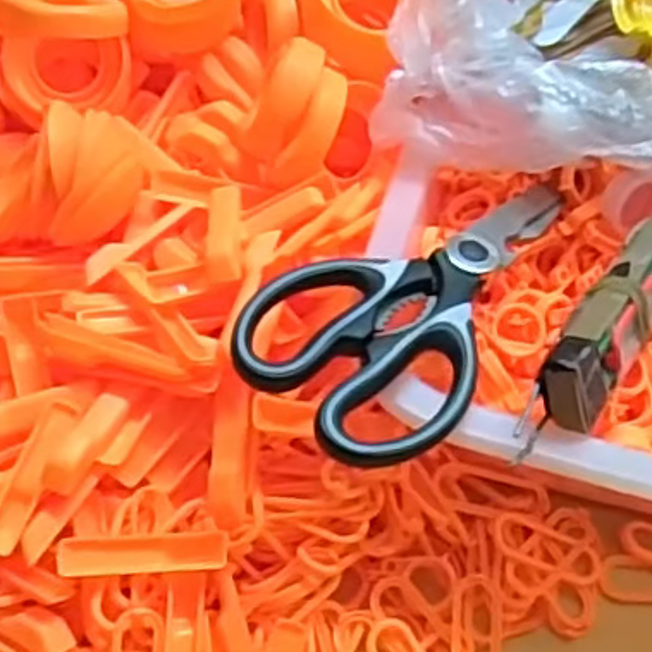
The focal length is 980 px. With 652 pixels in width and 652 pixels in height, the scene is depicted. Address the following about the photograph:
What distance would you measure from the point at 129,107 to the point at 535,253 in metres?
0.211

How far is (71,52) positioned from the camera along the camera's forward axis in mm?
496

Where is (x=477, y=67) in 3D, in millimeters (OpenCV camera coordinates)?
(68, -115, 434)

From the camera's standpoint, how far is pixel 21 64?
47.7cm

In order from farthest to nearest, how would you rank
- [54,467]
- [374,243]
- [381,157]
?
[381,157], [374,243], [54,467]

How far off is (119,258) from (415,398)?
14.5 cm

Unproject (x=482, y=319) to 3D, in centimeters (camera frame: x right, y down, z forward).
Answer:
(6.6, -0.3, 40.9)

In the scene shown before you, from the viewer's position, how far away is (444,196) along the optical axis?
1.533 feet

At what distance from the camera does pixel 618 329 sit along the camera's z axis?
36.3 centimetres

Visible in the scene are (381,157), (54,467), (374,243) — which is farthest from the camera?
(381,157)

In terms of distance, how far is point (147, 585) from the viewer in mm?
394

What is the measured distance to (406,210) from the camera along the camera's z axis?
1.416 feet

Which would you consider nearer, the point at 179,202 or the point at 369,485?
the point at 369,485

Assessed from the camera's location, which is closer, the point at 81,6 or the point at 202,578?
the point at 202,578

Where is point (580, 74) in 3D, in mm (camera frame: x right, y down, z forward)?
(108, -107, 411)

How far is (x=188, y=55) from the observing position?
1.587 feet

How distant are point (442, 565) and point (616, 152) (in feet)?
0.621

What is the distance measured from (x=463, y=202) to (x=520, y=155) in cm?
4.4

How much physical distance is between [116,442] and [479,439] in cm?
14.4

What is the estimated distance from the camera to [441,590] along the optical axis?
40.8 centimetres

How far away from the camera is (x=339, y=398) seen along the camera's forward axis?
34.8cm

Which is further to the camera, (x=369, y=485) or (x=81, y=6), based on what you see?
(x=81, y=6)

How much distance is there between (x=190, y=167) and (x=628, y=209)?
0.204m
